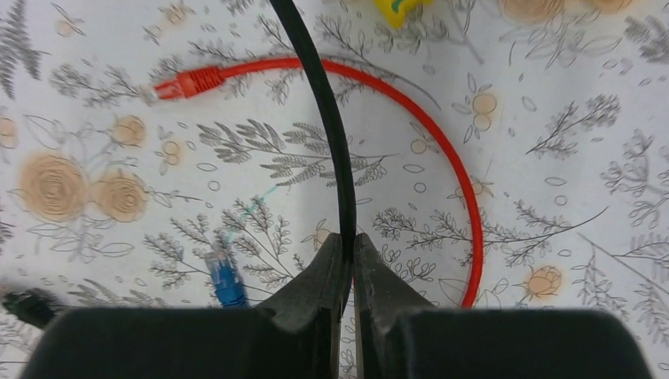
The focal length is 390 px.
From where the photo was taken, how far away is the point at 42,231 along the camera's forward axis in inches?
9.13

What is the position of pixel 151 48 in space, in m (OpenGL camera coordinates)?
(-0.101, 0.078, -0.216)

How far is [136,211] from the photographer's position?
0.743ft

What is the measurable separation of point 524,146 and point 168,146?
199 mm

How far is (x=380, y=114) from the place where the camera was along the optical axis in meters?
0.210

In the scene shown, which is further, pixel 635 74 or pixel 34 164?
pixel 34 164

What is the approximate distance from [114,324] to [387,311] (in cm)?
5.2

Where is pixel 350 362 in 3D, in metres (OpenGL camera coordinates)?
(0.009, -0.103, -0.227)

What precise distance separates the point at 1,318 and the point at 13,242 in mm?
49

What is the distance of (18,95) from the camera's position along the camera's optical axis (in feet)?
0.735

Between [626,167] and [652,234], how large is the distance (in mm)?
42

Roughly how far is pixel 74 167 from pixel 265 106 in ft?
0.385

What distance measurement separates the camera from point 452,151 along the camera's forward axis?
203 millimetres

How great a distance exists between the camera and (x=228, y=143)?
0.218m

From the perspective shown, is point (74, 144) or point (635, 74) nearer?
point (635, 74)

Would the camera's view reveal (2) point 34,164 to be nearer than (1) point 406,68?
No

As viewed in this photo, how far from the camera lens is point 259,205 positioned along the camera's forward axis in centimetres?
22.0

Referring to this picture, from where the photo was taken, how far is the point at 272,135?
21.6cm

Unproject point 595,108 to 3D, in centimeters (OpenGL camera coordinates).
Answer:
(14.2, 4.4, -20.1)

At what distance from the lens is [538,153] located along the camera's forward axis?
0.206 metres

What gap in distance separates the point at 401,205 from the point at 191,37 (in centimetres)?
14.8
